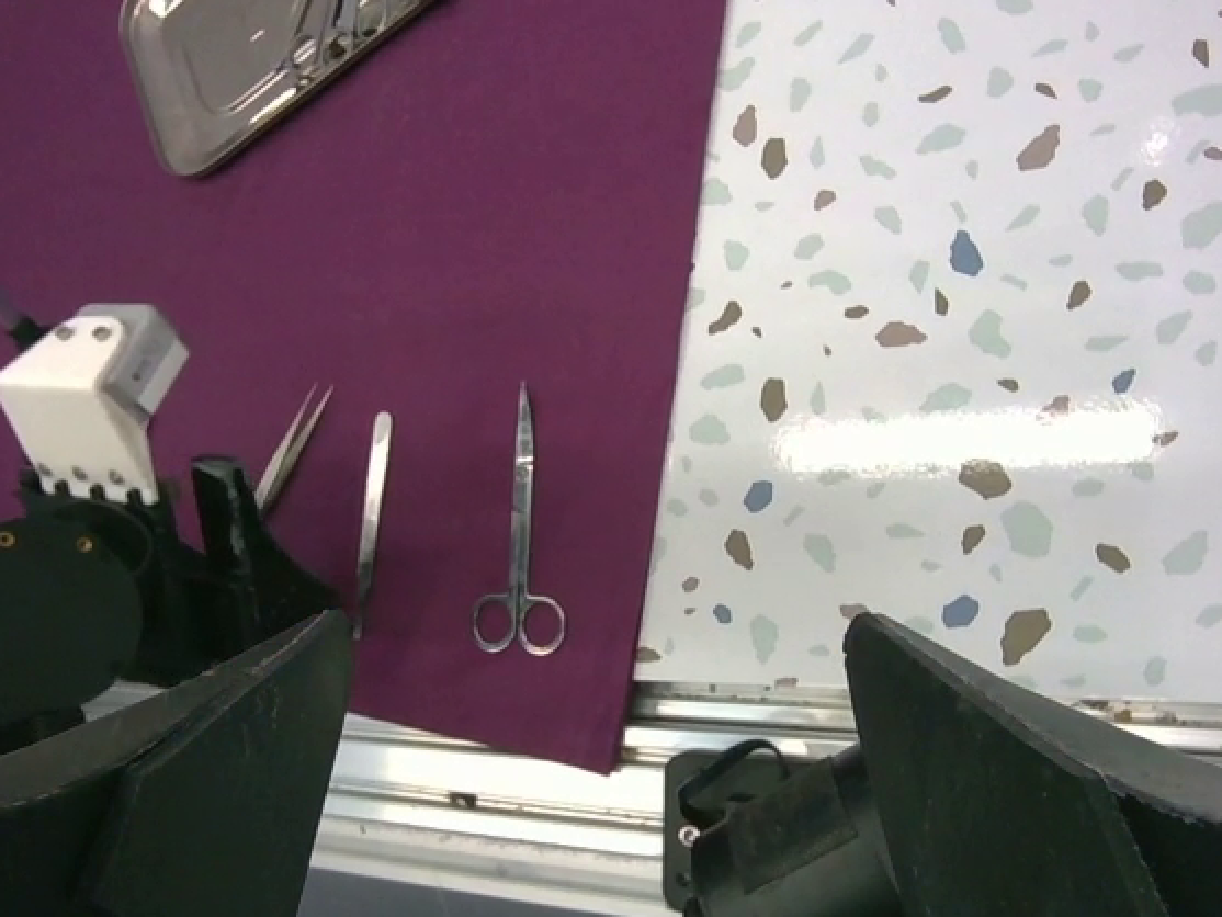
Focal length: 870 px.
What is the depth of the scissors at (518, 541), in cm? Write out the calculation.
Actual size ≈ 12.8 cm
Endpoints: (518, 395), (518, 643)
Size in the image = 643 − 395 = 248 px
Distance = focal length × actual size / size in the image = 870 × 12.8 / 248 = 44.9 cm
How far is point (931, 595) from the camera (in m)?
0.366
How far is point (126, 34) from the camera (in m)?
0.584
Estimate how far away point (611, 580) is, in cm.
41.9
